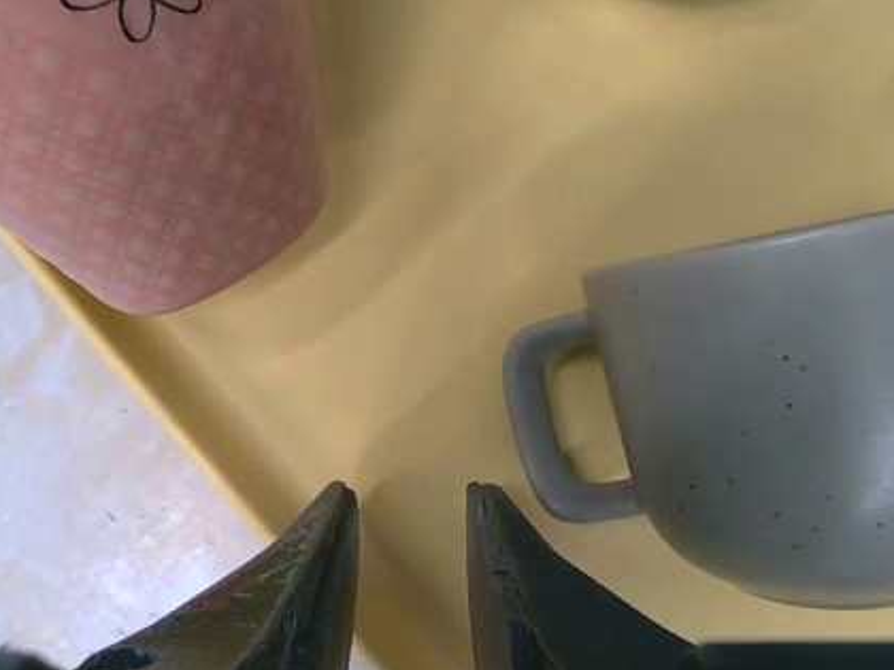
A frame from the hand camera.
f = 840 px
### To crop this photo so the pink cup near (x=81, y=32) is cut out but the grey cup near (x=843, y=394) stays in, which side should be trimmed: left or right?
left

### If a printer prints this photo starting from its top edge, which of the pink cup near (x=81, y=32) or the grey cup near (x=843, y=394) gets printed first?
the pink cup

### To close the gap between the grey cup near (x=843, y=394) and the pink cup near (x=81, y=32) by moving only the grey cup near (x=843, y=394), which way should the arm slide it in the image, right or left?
left

